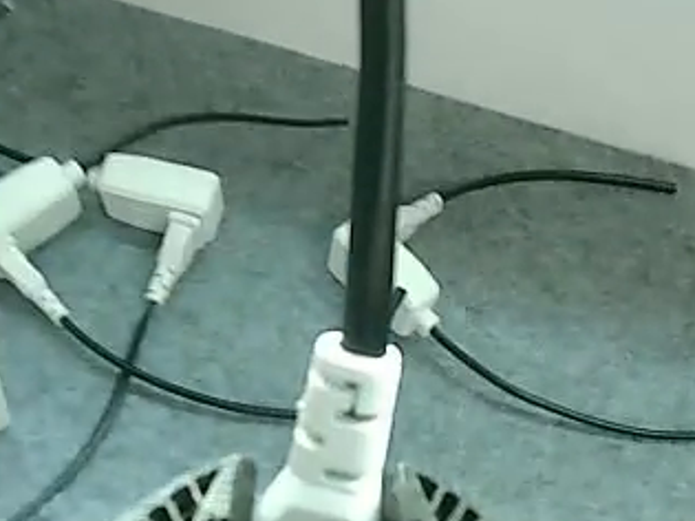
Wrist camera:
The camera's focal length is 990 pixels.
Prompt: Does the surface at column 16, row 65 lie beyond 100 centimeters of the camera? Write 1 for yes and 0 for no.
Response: 0

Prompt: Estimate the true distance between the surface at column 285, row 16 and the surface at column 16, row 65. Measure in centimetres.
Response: 13.2 centimeters

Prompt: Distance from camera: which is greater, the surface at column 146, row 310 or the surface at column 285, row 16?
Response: the surface at column 285, row 16

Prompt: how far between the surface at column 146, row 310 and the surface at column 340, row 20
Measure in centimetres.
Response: 17.2 centimeters

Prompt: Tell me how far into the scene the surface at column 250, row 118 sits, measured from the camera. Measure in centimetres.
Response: 49.3 centimeters

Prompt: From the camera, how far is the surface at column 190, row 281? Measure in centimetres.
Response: 44.4 centimeters

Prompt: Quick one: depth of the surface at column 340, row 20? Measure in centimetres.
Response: 49.0 centimeters

